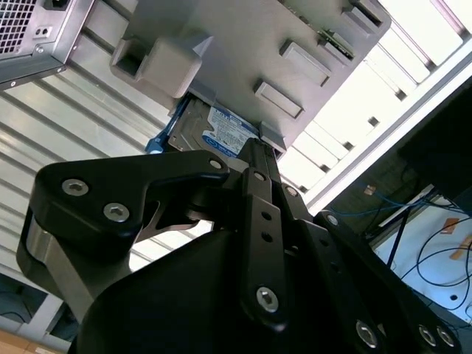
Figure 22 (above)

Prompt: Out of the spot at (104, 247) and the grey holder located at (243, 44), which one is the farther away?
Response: the grey holder located at (243, 44)

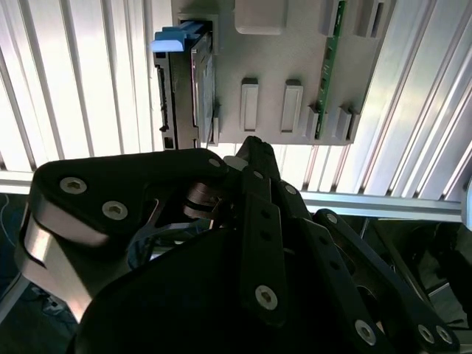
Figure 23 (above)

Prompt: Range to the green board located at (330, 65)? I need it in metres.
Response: approx. 0.290 metres

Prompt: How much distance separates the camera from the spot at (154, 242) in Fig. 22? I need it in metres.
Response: approx. 0.434 metres

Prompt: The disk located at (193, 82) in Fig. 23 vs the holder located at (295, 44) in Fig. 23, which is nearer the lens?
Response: the disk

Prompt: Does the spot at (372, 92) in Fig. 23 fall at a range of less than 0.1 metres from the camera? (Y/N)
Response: N

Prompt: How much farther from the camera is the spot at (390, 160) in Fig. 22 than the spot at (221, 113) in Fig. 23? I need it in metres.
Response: 0.936 metres

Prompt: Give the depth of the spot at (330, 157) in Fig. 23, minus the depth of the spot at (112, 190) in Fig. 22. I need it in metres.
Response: 0.288 metres

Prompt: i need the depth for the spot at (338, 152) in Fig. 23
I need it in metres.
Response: approx. 0.366 metres

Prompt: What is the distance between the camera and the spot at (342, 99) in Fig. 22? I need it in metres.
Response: approx. 0.330 metres

